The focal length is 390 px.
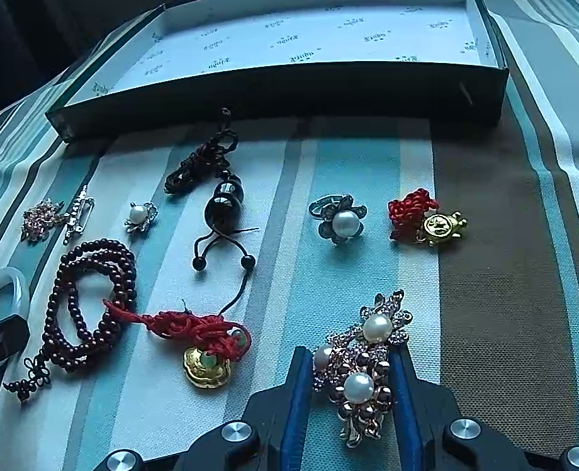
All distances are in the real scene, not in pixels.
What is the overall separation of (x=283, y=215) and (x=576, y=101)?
0.198 m

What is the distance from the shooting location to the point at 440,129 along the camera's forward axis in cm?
18.8

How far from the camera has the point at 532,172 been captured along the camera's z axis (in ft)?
0.512

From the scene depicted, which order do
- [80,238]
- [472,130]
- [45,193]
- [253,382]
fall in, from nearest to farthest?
[253,382] < [472,130] < [80,238] < [45,193]

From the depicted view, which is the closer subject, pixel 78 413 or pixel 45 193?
pixel 78 413

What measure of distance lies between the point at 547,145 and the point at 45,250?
0.299 meters

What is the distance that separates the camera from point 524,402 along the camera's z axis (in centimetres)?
10.1

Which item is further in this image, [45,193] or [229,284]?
[45,193]

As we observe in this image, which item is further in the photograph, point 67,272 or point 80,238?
point 80,238

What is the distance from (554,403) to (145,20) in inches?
18.46

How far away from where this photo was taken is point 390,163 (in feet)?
0.590

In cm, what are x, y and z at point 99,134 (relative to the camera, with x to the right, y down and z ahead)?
(-15.2, -8.0, 27.0)

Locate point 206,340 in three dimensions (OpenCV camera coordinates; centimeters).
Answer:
(-3.2, 3.8, 13.7)

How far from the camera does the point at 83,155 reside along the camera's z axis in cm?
26.3

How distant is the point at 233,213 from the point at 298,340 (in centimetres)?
6.5

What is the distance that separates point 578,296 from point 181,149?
22.4 cm

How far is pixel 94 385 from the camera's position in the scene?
0.479ft

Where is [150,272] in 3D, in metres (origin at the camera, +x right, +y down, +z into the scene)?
(-0.067, 0.017, 0.175)

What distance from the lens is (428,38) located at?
25.6 cm

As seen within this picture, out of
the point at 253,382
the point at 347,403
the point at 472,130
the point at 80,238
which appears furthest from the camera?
the point at 80,238

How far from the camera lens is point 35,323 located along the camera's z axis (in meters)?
0.176

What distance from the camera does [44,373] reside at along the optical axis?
15.1 cm

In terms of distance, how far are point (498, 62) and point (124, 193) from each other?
228mm
